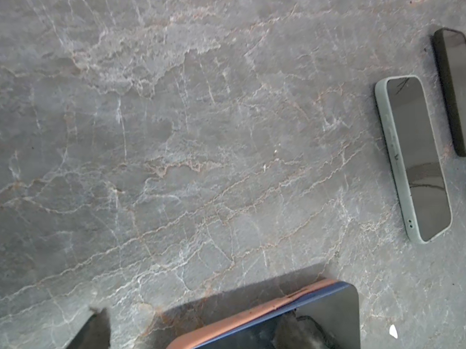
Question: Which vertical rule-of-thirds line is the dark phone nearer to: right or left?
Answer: right

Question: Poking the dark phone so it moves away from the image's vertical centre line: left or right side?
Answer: left

